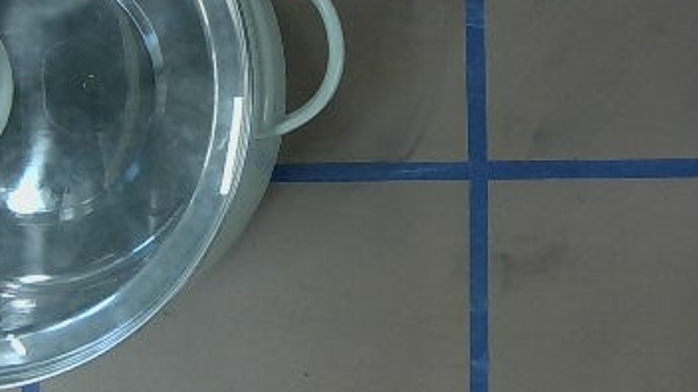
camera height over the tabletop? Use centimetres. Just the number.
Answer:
48.5
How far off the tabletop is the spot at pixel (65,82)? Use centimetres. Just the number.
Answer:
7.9
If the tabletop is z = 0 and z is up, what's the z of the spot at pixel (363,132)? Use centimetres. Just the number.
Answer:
0.0
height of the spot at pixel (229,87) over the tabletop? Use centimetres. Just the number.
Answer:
12.7
